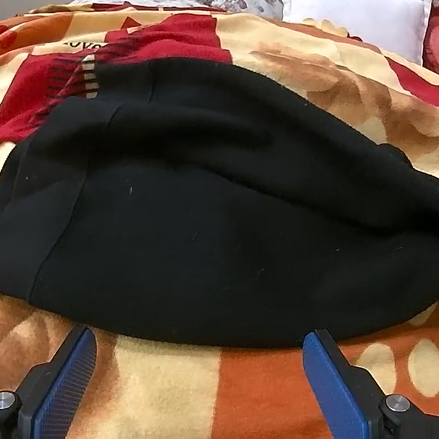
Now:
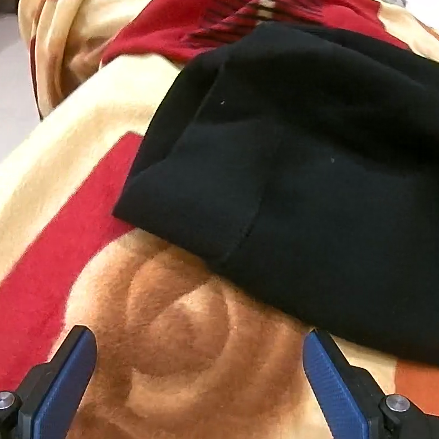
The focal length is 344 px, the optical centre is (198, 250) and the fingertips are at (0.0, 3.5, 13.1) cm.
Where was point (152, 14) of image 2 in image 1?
[6, 105]
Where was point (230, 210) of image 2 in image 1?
[27, 264]
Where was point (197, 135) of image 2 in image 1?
[15, 208]
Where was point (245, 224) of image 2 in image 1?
[34, 273]
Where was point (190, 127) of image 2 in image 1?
[10, 203]
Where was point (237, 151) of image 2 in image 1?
[40, 214]
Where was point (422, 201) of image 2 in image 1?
[232, 207]
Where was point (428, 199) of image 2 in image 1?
[239, 204]
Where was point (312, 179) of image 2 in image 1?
[112, 215]
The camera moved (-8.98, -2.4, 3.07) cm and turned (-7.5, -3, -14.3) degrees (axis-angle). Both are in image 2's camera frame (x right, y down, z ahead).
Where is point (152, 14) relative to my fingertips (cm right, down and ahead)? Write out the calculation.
In image 1: (6, 105)
Lens distortion: too large to triangulate
Depth by eye ≈ 22.5 cm
Right of the camera ≈ -3.6 cm
Down from the camera ≈ -18.8 cm
Offset = (right, down, depth) - fingertips = (-3.6, -18.8, 22.5) - (0.0, 3.5, 13.1) = (-3.6, -22.3, 9.4) cm
Would closing now pinch that exact spot? no
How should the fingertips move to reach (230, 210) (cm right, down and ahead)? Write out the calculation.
In image 1: (27, 264)
Lens distortion: too large to triangulate
Depth by eye ≈ 14.1 cm
Right of the camera = (x - centre x) · depth / focal length = (230 - 198) · 14.1 / 344 = 1.3 cm
Down from the camera = (y - centre y) · depth / focal length = (210 - 250) · 14.1 / 344 = -1.6 cm
Offset = (right, down, depth) - fingertips = (1.3, -1.6, 14.1) - (0.0, 3.5, 13.1) = (1.3, -5.1, 1.0) cm
Would closing now pinch that exact spot? no
